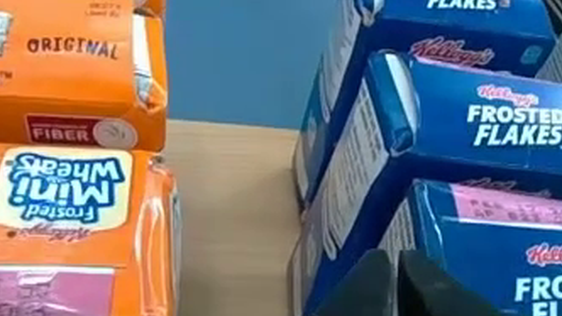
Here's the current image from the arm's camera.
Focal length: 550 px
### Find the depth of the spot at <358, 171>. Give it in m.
Estimated at 0.151 m.

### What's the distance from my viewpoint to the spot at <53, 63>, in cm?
12.4 cm.

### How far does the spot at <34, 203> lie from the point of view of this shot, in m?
Roughly 0.103 m.

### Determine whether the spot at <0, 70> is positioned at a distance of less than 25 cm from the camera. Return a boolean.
True

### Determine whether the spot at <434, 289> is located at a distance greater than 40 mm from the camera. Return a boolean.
True

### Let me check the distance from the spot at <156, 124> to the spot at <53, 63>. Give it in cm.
That's roughly 2.4 cm.

